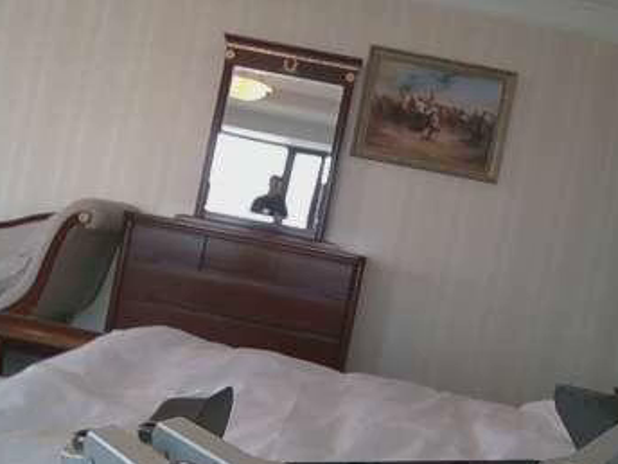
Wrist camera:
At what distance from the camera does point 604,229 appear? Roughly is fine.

It's roughly 367 centimeters from the lens.

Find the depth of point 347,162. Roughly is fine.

Roughly 375 centimeters.

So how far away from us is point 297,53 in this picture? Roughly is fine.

Maybe 368 centimeters.

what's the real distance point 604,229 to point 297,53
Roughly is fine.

Around 187 centimeters, point to point.

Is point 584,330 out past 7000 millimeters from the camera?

No.

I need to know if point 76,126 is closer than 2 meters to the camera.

No.

